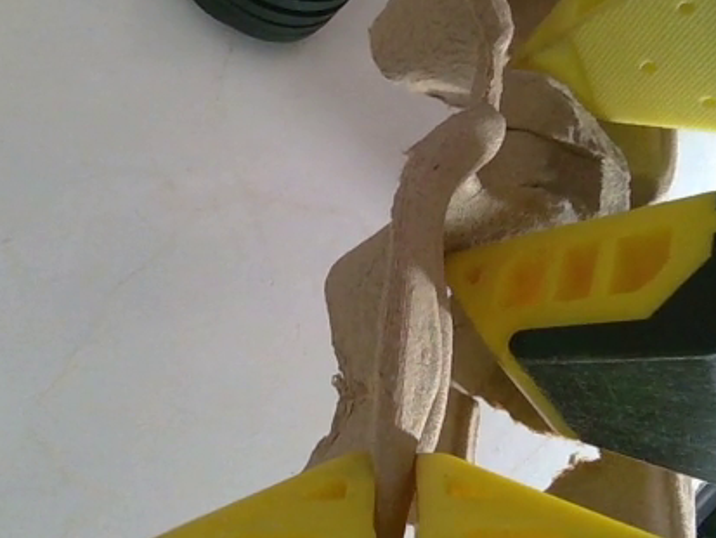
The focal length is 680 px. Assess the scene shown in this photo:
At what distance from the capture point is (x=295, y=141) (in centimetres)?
34.9

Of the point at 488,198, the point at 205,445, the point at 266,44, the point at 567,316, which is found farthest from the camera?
the point at 266,44

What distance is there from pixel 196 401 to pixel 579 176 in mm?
210

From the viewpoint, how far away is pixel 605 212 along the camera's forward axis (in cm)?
13.7

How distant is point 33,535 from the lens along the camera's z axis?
0.841ft

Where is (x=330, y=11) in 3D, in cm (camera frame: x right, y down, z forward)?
(-1.4, -12.7, 33.0)

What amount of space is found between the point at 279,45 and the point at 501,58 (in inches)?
10.22

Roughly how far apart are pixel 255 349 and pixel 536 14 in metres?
0.20

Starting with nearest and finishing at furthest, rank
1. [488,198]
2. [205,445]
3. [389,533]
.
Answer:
[389,533], [488,198], [205,445]

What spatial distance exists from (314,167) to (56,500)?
7.42 inches

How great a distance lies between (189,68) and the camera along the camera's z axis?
328 millimetres

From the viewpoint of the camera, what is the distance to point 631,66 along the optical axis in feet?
0.50

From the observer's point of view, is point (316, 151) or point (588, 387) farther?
point (316, 151)

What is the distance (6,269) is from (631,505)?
23.8 cm

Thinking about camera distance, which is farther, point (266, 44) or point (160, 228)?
point (266, 44)

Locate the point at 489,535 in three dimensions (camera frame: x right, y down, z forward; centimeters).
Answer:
(1.4, 2.7, 7.1)

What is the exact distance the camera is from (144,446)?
0.925 ft

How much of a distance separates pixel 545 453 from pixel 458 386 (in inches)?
10.57

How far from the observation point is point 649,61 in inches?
5.97

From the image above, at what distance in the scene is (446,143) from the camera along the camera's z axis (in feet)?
0.35

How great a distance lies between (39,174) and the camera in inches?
11.15

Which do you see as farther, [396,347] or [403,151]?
[403,151]

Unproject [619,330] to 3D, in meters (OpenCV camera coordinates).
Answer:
(0.037, 0.009, 0.095)
